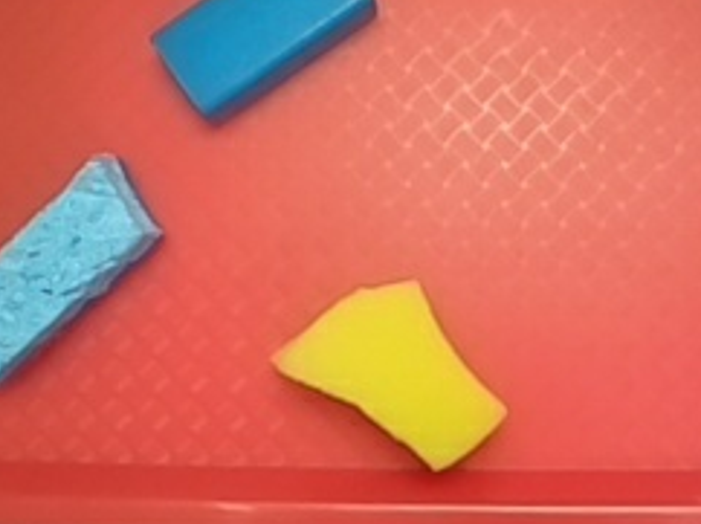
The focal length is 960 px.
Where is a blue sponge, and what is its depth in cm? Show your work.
Pixel: (50, 270)
Endpoints: (13, 239), (81, 310)
Size in the image = sqrt((81 - 13)^2 + (310 - 239)^2) = 98 px
Actual size ≈ 2.9 cm
Distance from the camera = focal length * actual size / size in the image = 960 * 2.9 / 98 = 28.4 cm
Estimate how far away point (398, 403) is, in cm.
25.7
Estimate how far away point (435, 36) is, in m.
0.289
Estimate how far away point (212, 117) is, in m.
0.279
